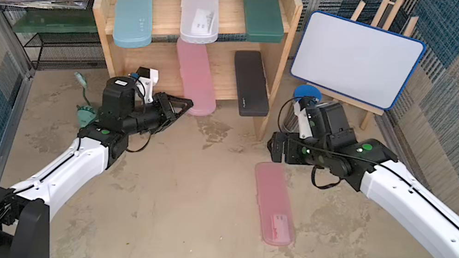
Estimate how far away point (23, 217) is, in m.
0.45
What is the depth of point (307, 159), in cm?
70.6
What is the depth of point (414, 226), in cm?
48.6
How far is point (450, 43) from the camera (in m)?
0.86
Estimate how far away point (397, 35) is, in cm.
91.3
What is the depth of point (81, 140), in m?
0.62
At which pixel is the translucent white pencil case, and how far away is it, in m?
(199, 12), 0.704 m
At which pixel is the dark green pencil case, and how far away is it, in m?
(263, 23), 0.699 m
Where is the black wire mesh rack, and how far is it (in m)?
(46, 49), 1.207 m
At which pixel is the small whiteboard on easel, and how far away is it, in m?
(362, 67), 0.929 m
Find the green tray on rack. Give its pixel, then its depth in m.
(35, 21), 1.004 m
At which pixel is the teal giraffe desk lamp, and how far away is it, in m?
(81, 80), 0.874 m
